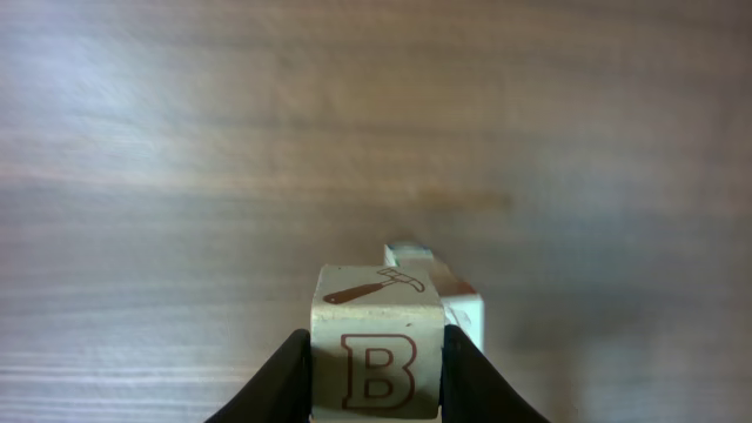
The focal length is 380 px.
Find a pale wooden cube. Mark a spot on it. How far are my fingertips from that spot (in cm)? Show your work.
Where the fingertips would meet: pixel (373, 347), depth: about 9.5 cm
Pale wooden cube: pixel (377, 310), depth: about 8.7 cm
Ahead = object depth - fingertip depth = 8.7 - 9.5 = -0.8 cm
Right of the fingertips: about 0.1 cm
Down from the fingertips: about -1.1 cm
Total distance = sqrt(ahead^2 + right^2 + down^2) = sqrt((-0.8)^2 + 0.1^2 + (-1.1)^2) = 1.4 cm
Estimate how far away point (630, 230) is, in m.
0.327
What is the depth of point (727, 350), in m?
0.363
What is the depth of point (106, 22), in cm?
24.9
